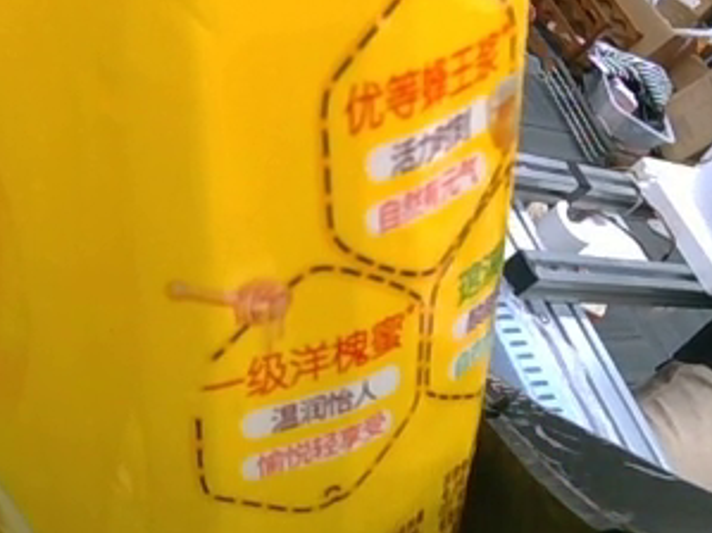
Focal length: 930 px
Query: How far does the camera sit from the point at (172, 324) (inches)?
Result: Approximately 2.7in
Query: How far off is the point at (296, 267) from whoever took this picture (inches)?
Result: Approximately 2.7in
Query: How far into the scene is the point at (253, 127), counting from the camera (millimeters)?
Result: Approximately 62mm
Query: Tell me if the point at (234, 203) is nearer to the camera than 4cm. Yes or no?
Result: No
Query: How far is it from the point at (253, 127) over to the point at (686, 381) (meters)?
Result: Approximately 0.905m
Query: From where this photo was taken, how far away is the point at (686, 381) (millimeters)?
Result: Approximately 906mm
